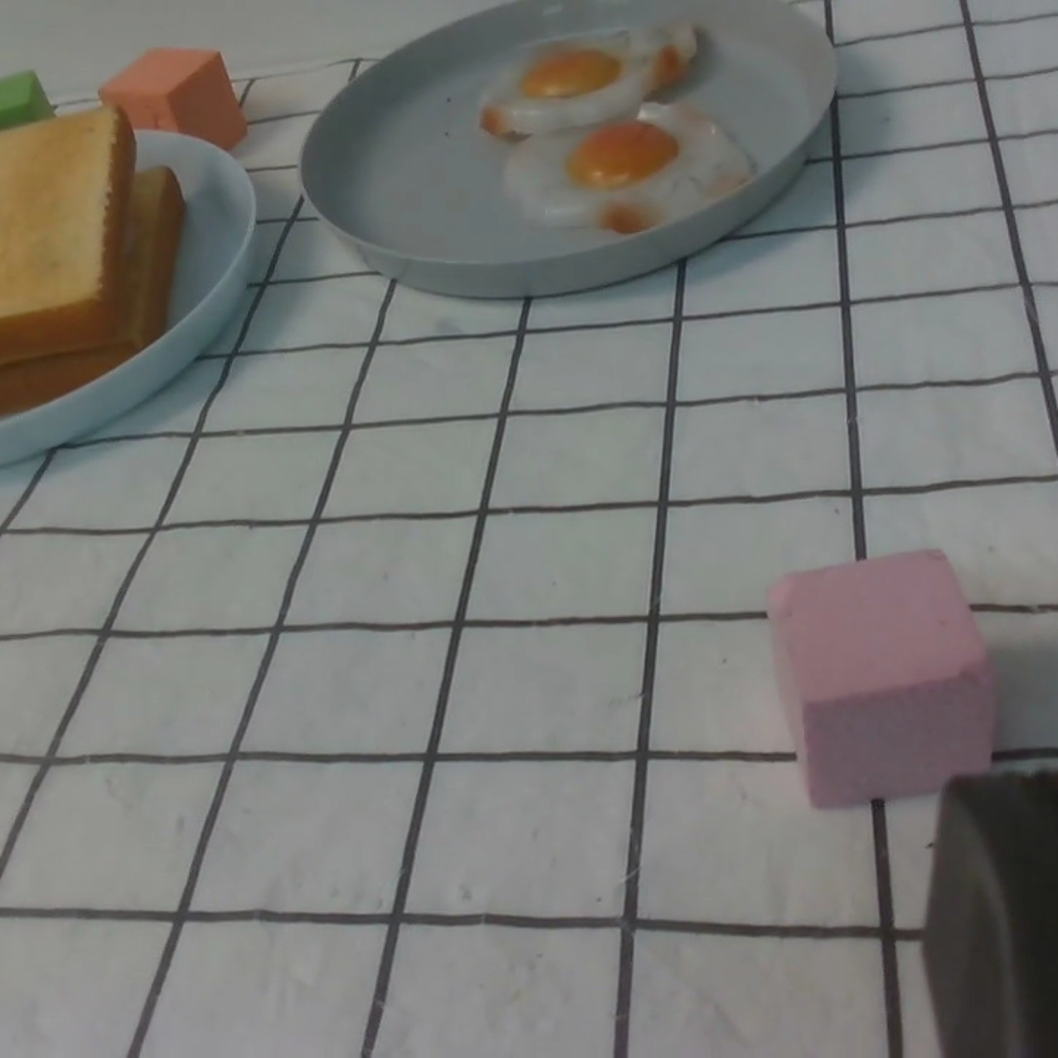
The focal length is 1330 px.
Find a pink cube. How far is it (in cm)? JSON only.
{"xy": [883, 663], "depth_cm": 25.0}
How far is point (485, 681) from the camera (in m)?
0.314
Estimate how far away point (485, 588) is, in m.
0.335
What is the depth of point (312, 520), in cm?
36.8
